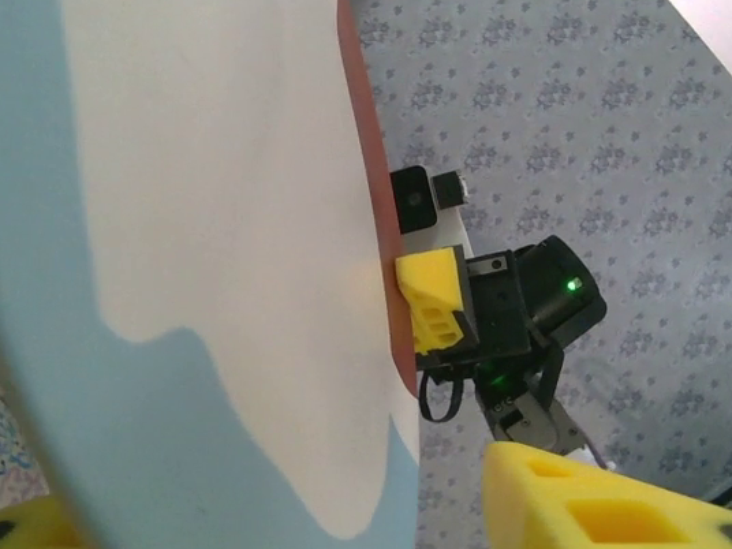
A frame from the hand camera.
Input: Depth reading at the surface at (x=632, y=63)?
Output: Depth: 725 millimeters.
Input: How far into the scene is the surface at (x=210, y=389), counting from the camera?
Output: Its depth is about 84 millimeters.
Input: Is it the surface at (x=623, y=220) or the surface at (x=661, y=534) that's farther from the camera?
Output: The surface at (x=623, y=220), it's more distant.
